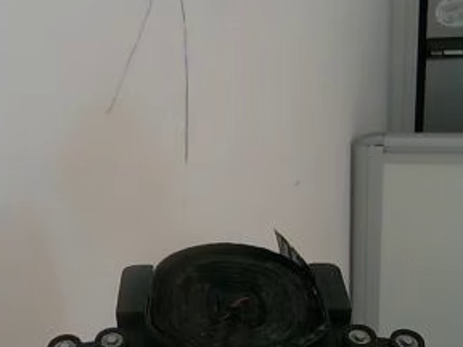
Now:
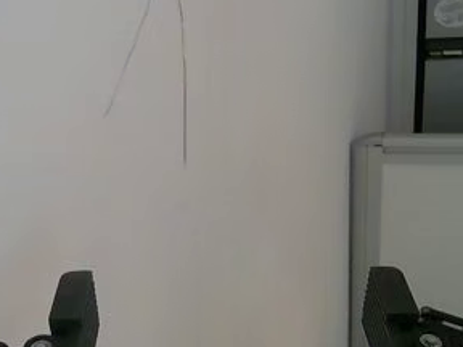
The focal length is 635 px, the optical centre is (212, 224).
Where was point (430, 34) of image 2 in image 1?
[430, 34]
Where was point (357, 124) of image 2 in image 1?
[358, 124]
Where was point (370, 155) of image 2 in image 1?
[371, 154]
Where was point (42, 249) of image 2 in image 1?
[44, 248]
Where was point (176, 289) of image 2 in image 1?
hidden
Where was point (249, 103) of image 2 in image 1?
[251, 102]
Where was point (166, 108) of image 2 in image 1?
[168, 107]
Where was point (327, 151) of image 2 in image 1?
[328, 151]
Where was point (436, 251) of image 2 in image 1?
[437, 251]
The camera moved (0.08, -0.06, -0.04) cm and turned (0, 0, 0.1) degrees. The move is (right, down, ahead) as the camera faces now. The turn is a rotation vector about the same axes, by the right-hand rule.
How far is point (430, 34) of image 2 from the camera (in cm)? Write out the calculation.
Same point in image 1: (430, 34)
Lens distortion: small
Corrected for the turn = (430, 34) rotated by (0, 0, -0.1) degrees = (430, 34)
Shift in x = 430 - 430 = 0 px, too small to triangulate
Depth by eye ~ 103.5 cm
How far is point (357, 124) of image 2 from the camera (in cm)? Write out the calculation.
Same point in image 1: (358, 124)
Lens distortion: small
Corrected for the turn = (358, 124) rotated by (0, 0, -0.1) degrees = (358, 124)
Shift in x = 358 - 357 = 1 px, too small to triangulate
Depth by eye ~ 78.2 cm
